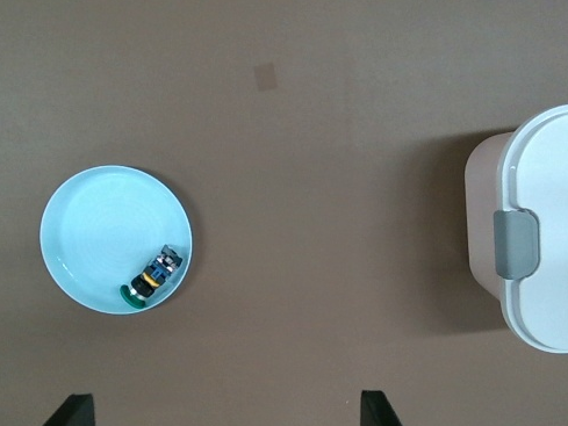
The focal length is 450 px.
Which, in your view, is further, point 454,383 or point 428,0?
point 454,383

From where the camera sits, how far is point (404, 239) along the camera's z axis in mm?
574

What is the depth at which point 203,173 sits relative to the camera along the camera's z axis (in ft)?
1.801

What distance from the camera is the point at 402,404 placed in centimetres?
60.5

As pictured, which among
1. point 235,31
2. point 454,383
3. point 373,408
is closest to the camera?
point 373,408

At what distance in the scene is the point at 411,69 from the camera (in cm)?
54.7

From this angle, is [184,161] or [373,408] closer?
[373,408]

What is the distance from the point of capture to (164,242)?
555 millimetres

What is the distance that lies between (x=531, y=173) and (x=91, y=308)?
0.502 meters

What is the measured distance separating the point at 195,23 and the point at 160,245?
26.8cm

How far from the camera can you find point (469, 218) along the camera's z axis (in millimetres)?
549

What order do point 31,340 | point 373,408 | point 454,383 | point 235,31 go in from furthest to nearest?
point 454,383 → point 31,340 → point 235,31 → point 373,408

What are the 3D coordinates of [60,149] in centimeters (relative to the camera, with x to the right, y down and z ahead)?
(-27.2, -7.8, 53.5)

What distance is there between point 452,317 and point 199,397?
351mm

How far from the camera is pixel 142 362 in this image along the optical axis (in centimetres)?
57.7

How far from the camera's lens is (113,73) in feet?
1.731

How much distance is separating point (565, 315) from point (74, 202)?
54.4cm

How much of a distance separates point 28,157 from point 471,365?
2.056ft

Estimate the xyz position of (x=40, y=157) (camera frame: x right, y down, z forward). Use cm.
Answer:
(-29.9, -6.8, 53.5)

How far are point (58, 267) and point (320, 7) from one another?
0.445 metres

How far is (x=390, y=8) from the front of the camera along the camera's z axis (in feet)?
1.760

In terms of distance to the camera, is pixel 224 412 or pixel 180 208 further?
pixel 224 412

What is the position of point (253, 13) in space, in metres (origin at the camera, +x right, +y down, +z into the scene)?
(-0.036, -0.232, 0.528)
